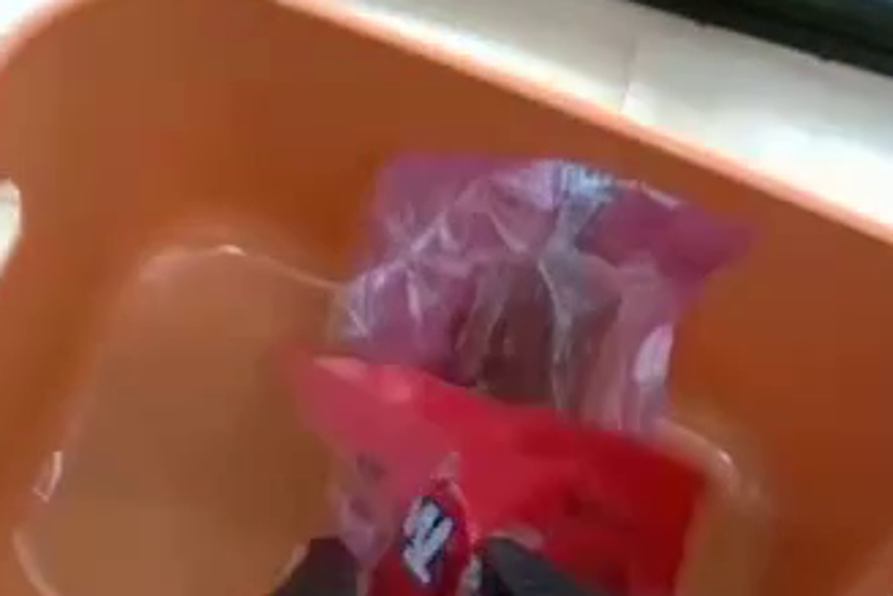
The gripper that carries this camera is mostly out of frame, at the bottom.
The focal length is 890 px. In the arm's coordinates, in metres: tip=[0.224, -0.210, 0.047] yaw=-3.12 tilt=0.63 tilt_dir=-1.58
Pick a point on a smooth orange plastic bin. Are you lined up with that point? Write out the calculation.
Smooth orange plastic bin: pixel (72, 564)
Where the gripper would land if lowered vertically: (436, 584)
Gap right in the image ≈ -0.060 m
Gap up in the image ≈ 0.008 m
Image right, in the arm's axes = (cos(yaw), sin(yaw)) = (cos(-3.12), sin(-3.12)) = (-1.000, -0.022)
Image up, in the arm's axes = (-sin(yaw), cos(yaw)) = (0.022, -1.000)
Move = gap right × image right + gap up × image up = -0.060 × (-1.000, -0.022) + 0.008 × (0.022, -1.000) = (0.060, -0.007) m
Target = tip + move = (0.224, -0.210) + (0.060, -0.007) = (0.284, -0.217) m
Distance to move = √(0.060² + (-0.007)²) = 0.060 m
Lined up (within 0.02 m)? 0.060 ≥ 0.02, so no
